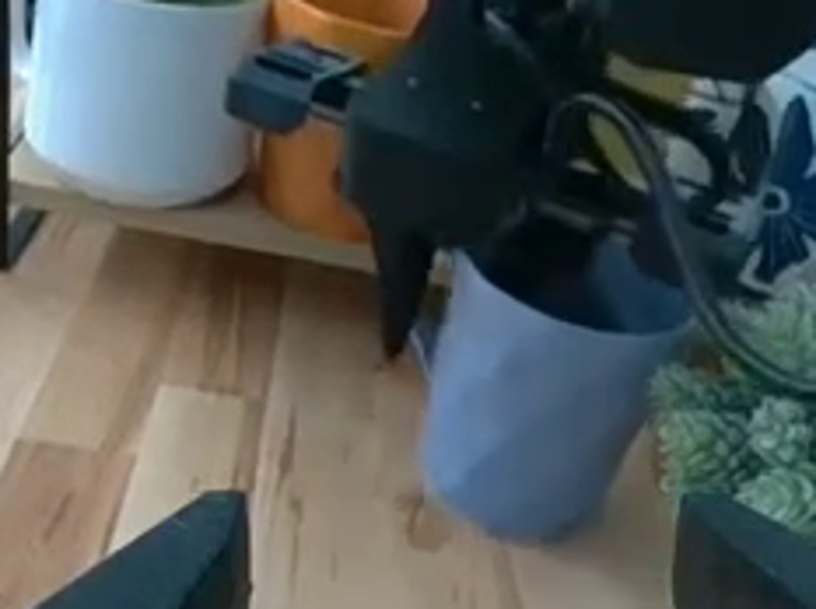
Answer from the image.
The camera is 27 centimetres above the tabletop.
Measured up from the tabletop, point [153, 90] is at 10 centimetres.
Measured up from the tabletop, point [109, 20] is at 13 centimetres.
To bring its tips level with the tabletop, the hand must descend 20 centimetres.
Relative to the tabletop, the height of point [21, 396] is 0 centimetres.
